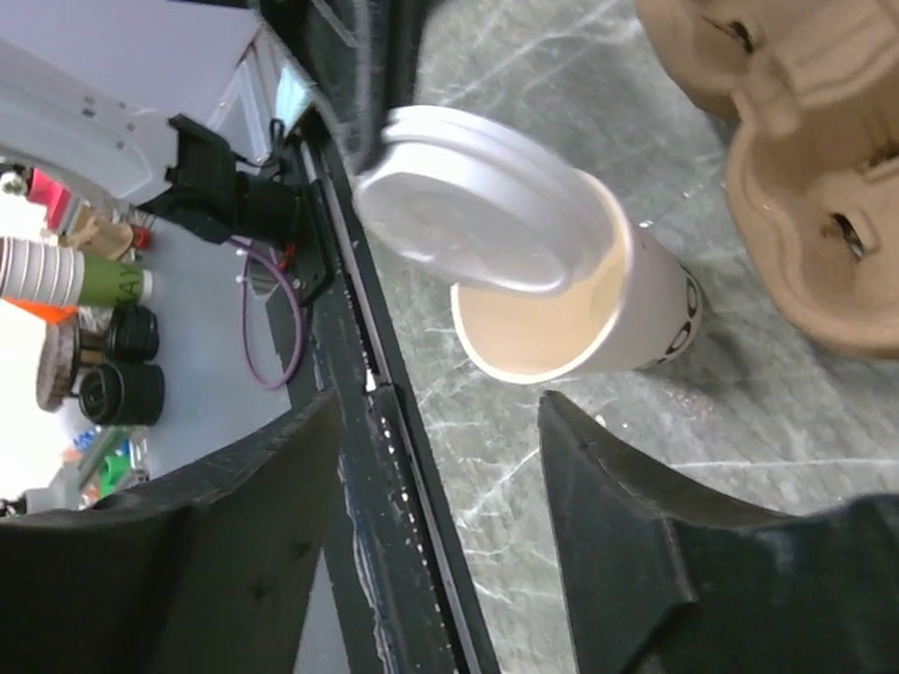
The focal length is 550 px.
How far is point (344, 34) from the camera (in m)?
0.167
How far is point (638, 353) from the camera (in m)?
0.233
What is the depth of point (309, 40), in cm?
18.6
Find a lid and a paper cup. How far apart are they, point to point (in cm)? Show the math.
Lid: pixel (464, 195), depth ≈ 15.6 cm
Paper cup: pixel (38, 273), depth ≈ 74.3 cm
Offset in the image plane ≈ 57.6 cm
Depth offset = 74.3 - 15.6 = 58.7 cm
Straight-line distance = √(offset in the image plane² + depth offset²) = √(57.6² + 58.7²) = 82.2 cm
